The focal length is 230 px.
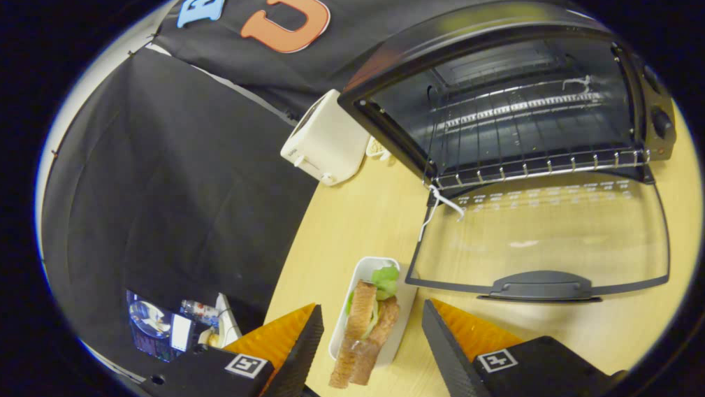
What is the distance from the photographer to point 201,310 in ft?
1.923

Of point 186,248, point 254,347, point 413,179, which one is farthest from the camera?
point 186,248

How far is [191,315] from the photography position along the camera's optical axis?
552 mm

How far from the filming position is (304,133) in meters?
0.421

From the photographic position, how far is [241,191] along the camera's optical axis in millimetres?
755

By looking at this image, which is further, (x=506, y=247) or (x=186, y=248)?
(x=186, y=248)

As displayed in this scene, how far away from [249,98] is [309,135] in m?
0.554

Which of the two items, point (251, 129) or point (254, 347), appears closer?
point (254, 347)

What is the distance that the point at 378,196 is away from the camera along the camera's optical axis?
0.418 metres

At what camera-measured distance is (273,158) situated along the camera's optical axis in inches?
32.09

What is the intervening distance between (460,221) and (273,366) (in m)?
0.263

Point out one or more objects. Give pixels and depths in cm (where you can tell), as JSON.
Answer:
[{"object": "white string", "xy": [447, 201]}, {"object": "white boxy appliance", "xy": [327, 142], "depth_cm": 44.6}, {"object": "black toaster oven", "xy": [512, 79]}, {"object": "wire rack", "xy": [519, 128]}, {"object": "sandwich", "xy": [366, 330]}, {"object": "small white tray", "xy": [405, 309], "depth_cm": 23.6}]

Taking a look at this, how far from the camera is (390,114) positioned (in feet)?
0.716

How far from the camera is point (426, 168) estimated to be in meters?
0.264

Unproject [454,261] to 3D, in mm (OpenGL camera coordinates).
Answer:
(117, -81, -234)

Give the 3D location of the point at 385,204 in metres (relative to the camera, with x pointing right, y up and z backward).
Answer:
(0.056, -0.011, -0.390)

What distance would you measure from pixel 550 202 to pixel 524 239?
0.060 meters

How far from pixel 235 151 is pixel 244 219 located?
0.940 feet
